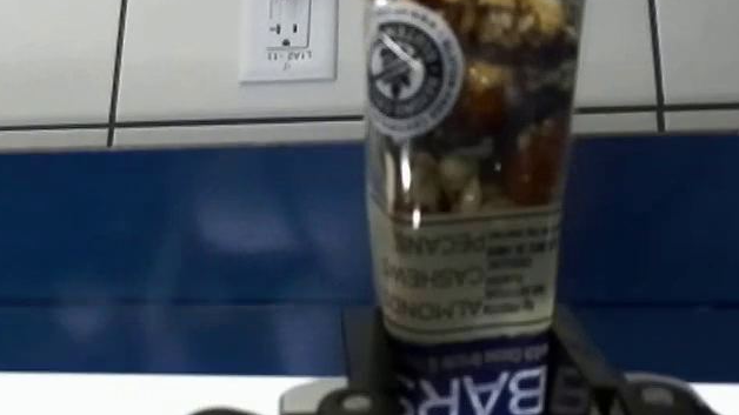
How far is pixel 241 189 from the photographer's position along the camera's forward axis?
0.258 metres

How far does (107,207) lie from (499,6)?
0.553 ft

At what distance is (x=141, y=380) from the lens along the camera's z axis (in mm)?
248

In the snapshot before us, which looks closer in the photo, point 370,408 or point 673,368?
point 370,408

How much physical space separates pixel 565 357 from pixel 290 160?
0.425 feet

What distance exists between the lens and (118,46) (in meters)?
0.681

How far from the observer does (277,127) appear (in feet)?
2.135

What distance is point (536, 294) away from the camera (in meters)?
0.146

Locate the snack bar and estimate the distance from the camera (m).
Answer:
(471,160), 0.134 m

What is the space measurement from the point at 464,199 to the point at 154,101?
0.560 metres

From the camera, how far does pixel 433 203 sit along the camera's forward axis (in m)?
0.136

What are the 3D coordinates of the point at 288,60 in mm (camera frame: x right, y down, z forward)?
(-62, -111, 666)

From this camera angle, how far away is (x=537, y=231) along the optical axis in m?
0.141

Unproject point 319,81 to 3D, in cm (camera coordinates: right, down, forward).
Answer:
(-3.9, -9.4, 65.8)

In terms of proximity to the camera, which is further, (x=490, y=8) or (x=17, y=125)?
(x=17, y=125)

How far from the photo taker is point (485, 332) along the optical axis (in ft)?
0.480

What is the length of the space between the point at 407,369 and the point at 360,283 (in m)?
0.099
